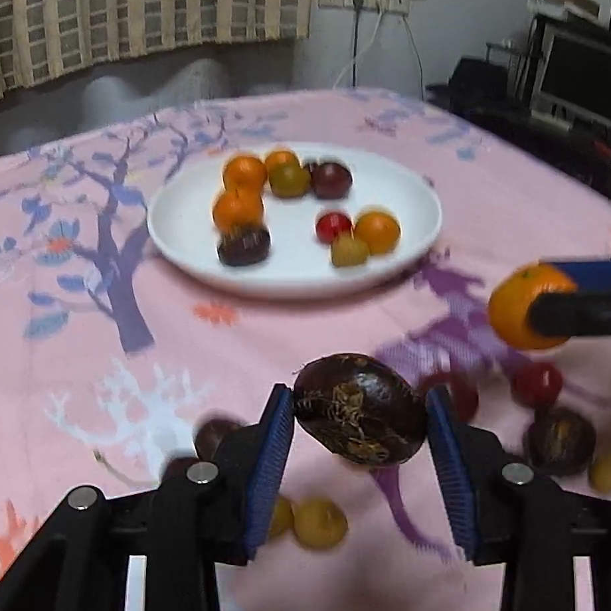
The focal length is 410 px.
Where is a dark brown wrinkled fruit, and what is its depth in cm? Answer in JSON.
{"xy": [360, 408], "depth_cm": 10.5}
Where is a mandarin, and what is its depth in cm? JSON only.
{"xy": [517, 316], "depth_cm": 15.5}
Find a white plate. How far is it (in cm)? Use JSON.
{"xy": [410, 190], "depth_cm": 39.3}
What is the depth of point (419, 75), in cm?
129.7
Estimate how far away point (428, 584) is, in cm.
15.1
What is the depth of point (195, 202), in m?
0.36
